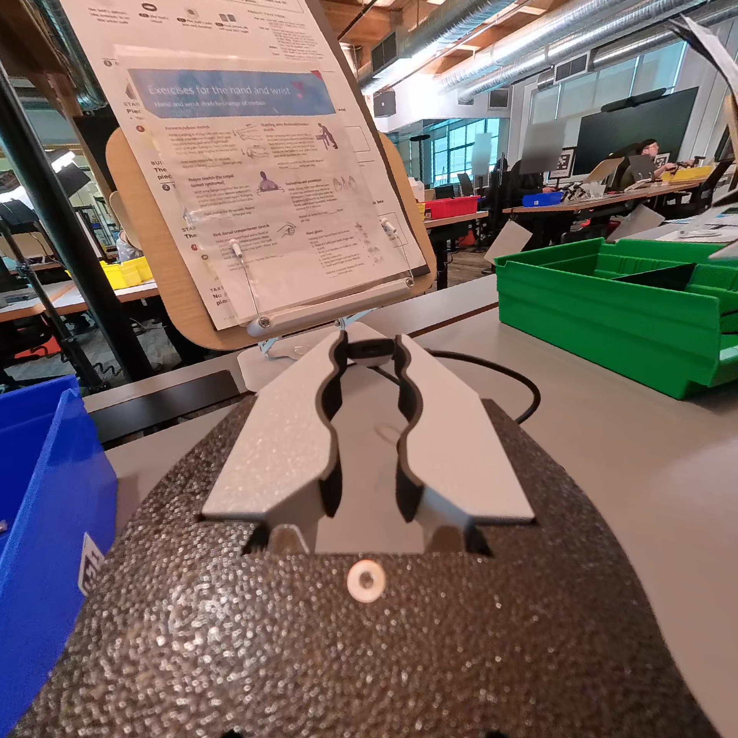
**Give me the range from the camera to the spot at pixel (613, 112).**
The spot at pixel (613, 112) appears at a camera distance of 480 centimeters.

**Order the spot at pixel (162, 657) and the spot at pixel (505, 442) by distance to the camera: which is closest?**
Of the spot at pixel (505, 442) and the spot at pixel (162, 657), the one nearer the lens is the spot at pixel (162, 657).

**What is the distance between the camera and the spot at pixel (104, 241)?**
The estimated depth of the spot at pixel (104, 241) from the camera is 377 centimeters.

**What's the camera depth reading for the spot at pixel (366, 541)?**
The spot at pixel (366, 541) sits 21 centimeters from the camera.

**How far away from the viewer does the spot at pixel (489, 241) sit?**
The camera sees the spot at pixel (489, 241) at a depth of 497 centimeters.

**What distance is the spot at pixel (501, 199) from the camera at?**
Seen from the camera, the spot at pixel (501, 199) lies at a depth of 353 centimeters.

